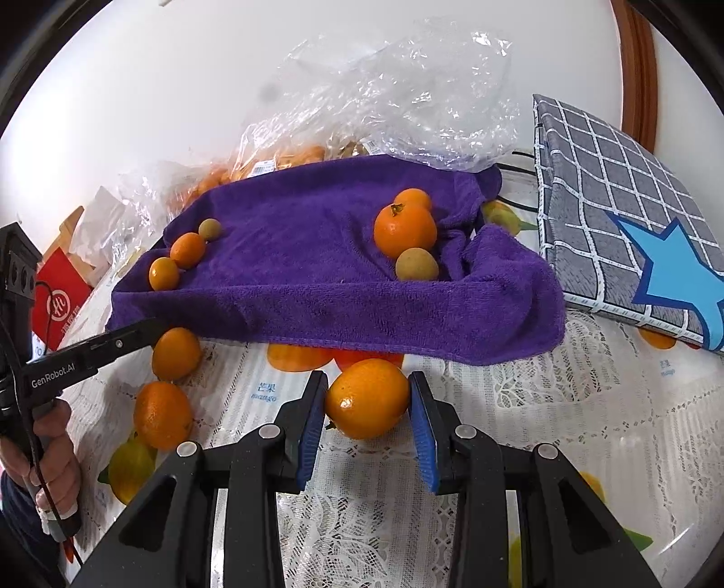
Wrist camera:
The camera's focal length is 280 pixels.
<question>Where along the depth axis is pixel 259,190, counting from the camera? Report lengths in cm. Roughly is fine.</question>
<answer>30cm</answer>
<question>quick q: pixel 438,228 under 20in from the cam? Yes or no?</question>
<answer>Yes</answer>
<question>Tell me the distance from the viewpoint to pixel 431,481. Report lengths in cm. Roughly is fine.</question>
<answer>7cm</answer>
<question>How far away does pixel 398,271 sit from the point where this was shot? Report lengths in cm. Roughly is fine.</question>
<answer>16cm</answer>
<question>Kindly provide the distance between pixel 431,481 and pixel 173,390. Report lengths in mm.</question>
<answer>139mm</answer>
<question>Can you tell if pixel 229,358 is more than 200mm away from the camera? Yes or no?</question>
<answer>No</answer>
